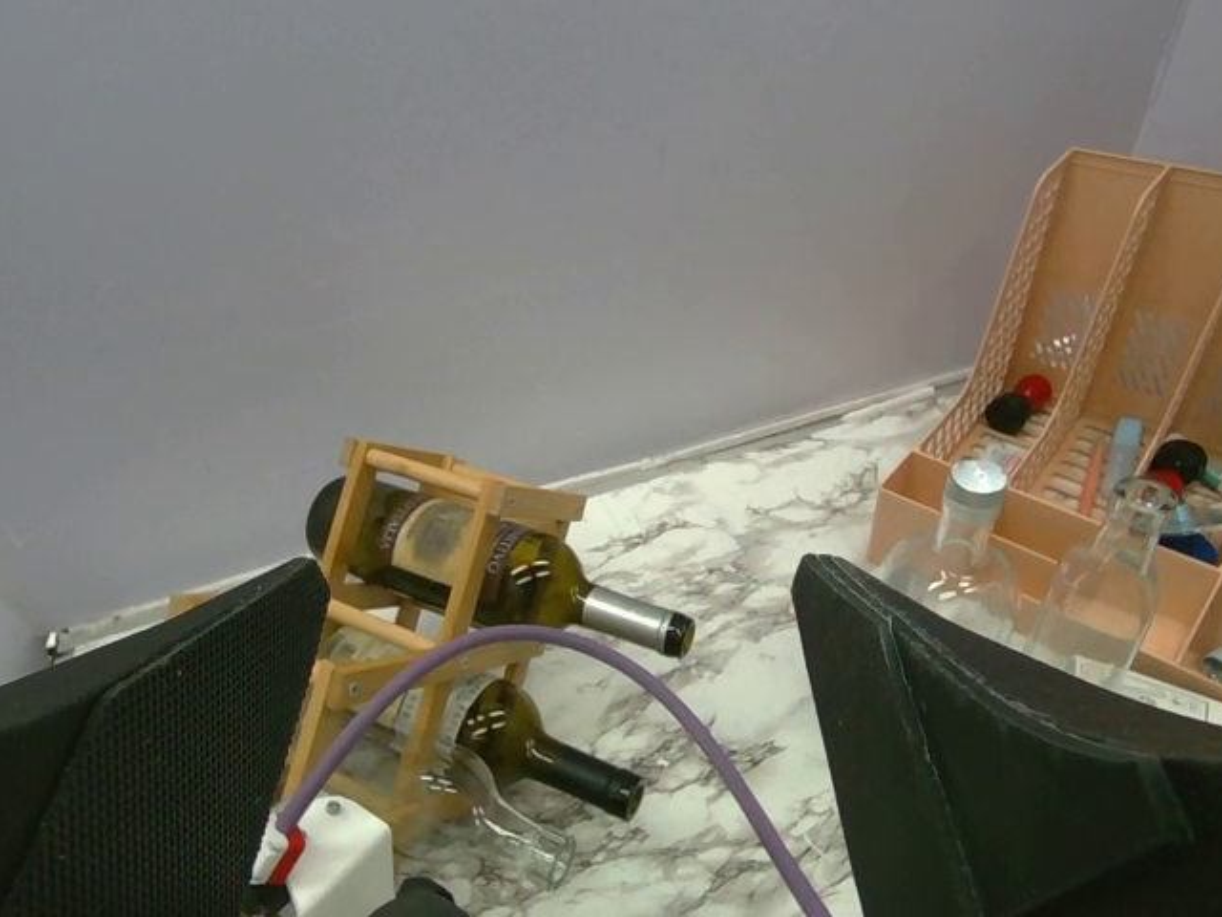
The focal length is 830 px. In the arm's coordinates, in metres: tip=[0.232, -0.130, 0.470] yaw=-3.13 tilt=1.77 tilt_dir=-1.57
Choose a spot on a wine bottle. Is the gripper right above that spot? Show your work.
Wine bottle: at (487, 717)
Spot straight below the gripper: below the image
Gap right in the image ≈ -0.090 m
Gap up in the image ≈ 0.216 m
Image right, in the arm's axes = (cos(yaw), sin(yaw)) = (cos(-3.13), sin(-3.13)) = (-1.000, -0.012)
Image up, in the arm's axes = (-sin(yaw), cos(yaw)) = (0.012, -1.000)
Move = gap right * image right + gap up * image up = -0.090 * (-1.000, -0.012) + 0.216 * (0.012, -1.000) = (0.093, -0.215) m
New position = tip + move = (0.232, -0.130) + (0.093, -0.215) = (0.325, -0.345) m
Length of the move = sqrt(0.093^2 + (-0.215)^2) = 0.234 m
Lined up (within 0.02 m)? 0.234 >= 0.02, so no
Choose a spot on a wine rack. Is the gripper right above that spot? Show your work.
Wine rack: at (346, 682)
Spot straight below the gripper: below the image
Gap right in the image ≈ -0.137 m
Gap up in the image ≈ 0.156 m
Image right, in the arm's axes = (cos(yaw), sin(yaw)) = (cos(-3.13), sin(-3.13)) = (-1.000, -0.012)
Image up, in the arm's axes = (-sin(yaw), cos(yaw)) = (0.012, -1.000)
Move = gap right * image right + gap up * image up = -0.137 * (-1.000, -0.012) + 0.156 * (0.012, -1.000) = (0.139, -0.154) m
New position = tip + move = (0.232, -0.130) + (0.139, -0.154) = (0.371, -0.284) m
Length of the move = sqrt(0.139^2 + (-0.154)^2) = 0.207 m
Lined up (within 0.02 m)? 0.207 >= 0.02, so no
